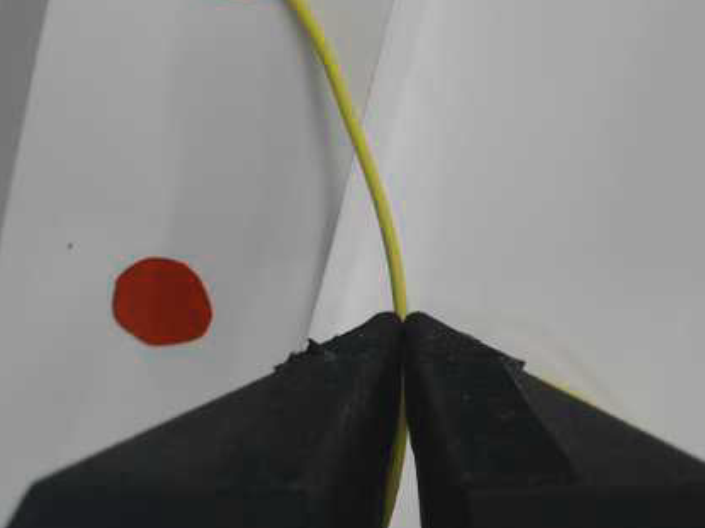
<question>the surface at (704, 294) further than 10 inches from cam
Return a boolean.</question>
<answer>False</answer>
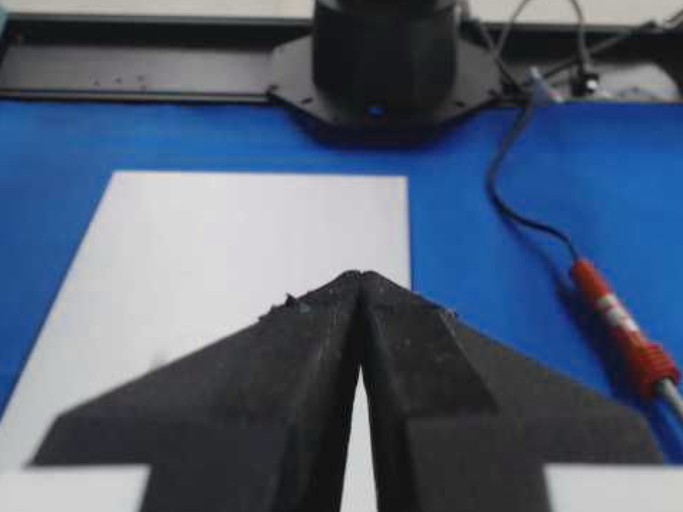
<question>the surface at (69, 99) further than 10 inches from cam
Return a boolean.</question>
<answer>True</answer>
